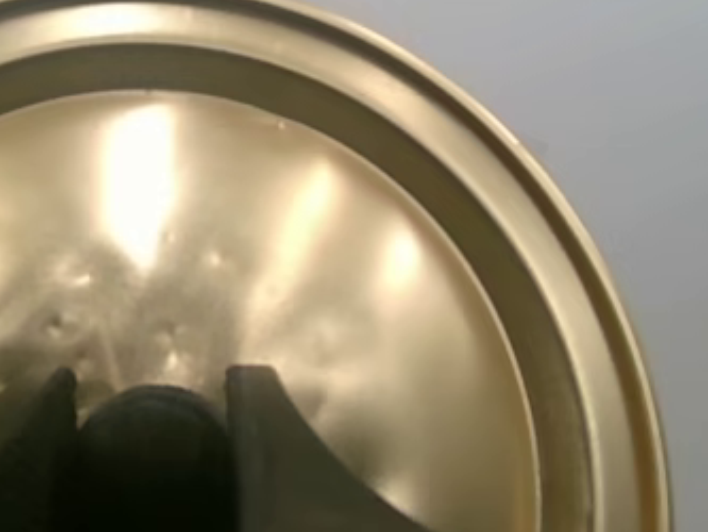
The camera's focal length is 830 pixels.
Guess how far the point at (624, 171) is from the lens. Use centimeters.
About 43.2 cm
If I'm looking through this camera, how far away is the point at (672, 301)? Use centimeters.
About 44.6 cm
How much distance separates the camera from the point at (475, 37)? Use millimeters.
About 407 mm
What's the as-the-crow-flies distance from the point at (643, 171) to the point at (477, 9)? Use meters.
About 0.117 m
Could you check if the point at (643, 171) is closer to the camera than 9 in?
No
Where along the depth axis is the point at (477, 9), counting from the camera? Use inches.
About 15.9 in
